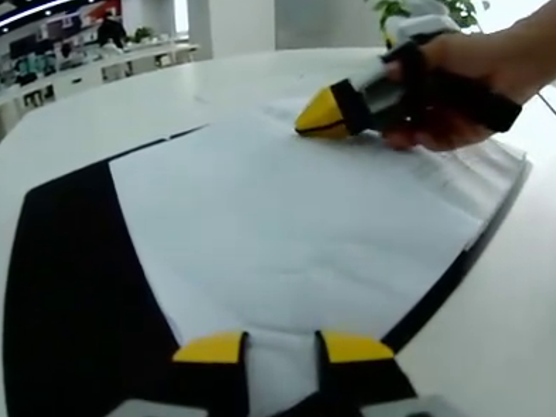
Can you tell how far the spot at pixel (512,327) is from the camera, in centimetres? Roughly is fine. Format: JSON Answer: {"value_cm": 11}
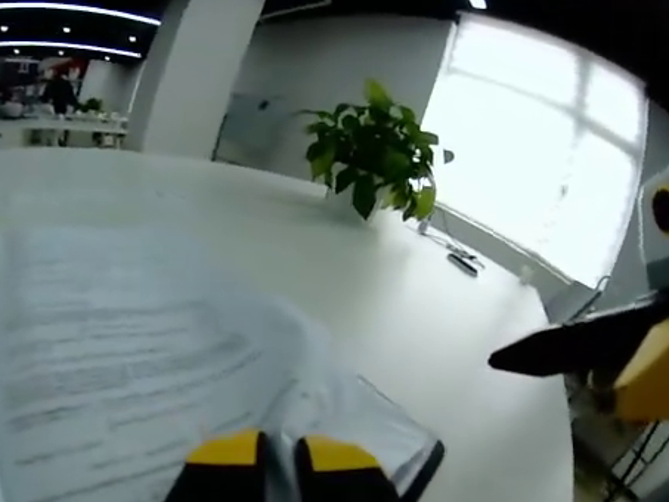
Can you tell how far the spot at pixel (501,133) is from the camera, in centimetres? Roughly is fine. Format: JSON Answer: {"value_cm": 203}
